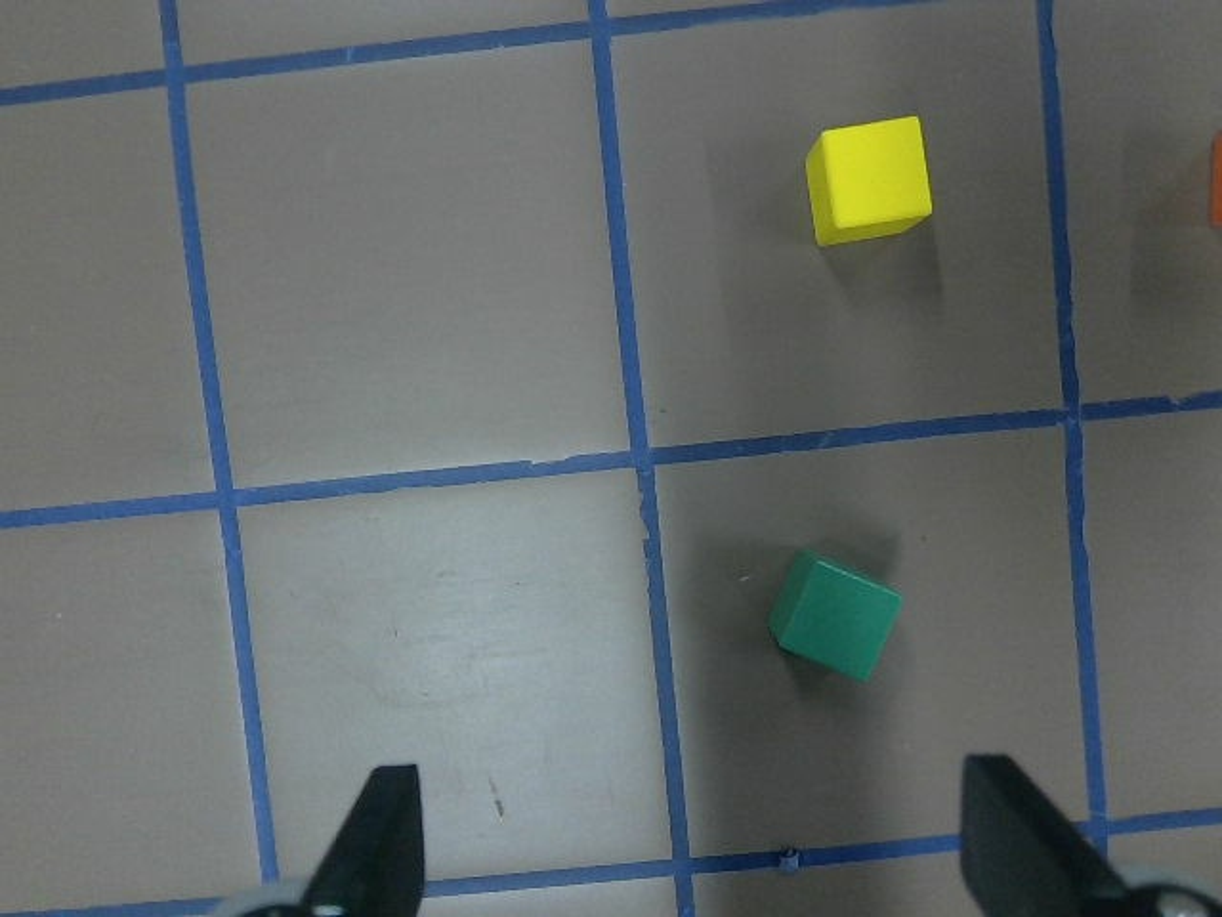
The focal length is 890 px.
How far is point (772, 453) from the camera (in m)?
0.507
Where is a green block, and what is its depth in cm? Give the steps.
Location: (833, 616)
Edges: (781, 593), (886, 639)
Size in the image = √((886 - 781)² + (639 - 593)²) = 115 px
Physical size ≈ 5.8 cm
Distance = focal length × physical size / size in the image = 890 × 5.8 / 115 = 44.9 cm
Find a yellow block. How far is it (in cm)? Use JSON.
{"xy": [867, 176], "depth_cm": 44.7}
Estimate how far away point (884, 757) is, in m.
0.515
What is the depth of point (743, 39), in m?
0.494
